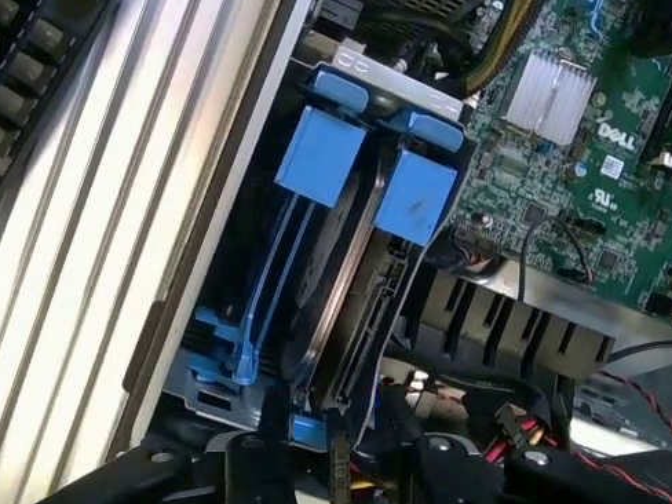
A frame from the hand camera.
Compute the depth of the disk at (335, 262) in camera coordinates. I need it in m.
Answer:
0.190 m
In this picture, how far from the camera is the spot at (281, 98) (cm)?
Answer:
17.1 cm
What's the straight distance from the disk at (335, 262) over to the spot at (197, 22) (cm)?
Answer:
19.5 cm
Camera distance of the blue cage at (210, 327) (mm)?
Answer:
200 mm
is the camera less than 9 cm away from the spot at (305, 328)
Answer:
No
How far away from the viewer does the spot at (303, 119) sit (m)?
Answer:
0.165 m
